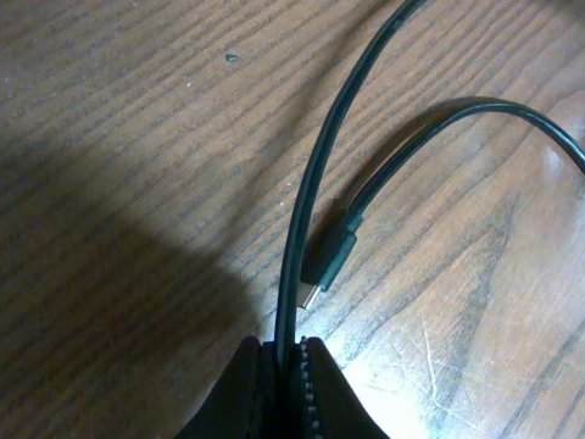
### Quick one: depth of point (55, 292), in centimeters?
9.1 centimeters

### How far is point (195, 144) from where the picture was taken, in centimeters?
10.7 centimeters

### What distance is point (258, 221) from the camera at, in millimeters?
112 millimeters

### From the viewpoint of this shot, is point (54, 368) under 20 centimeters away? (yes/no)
yes

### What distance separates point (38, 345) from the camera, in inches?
3.5 inches

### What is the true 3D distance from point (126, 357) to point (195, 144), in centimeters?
5.7 centimeters

